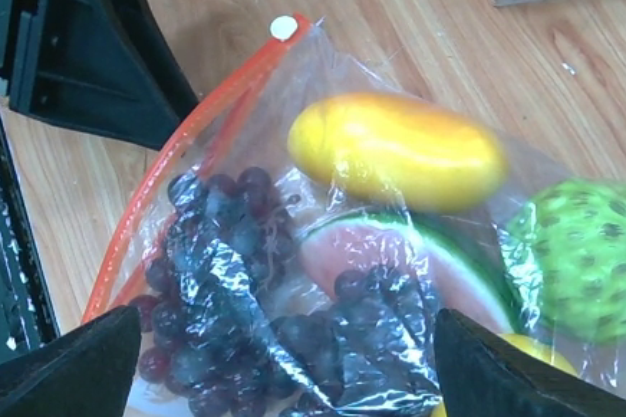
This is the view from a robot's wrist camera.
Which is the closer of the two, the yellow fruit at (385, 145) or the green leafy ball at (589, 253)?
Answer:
The green leafy ball, it seems.
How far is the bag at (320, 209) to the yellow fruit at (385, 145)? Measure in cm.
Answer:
About 4.4 centimeters, straight-line.
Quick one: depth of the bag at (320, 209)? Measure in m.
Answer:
About 0.277 meters.
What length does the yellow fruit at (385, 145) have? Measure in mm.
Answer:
Best guess, 114 millimeters.
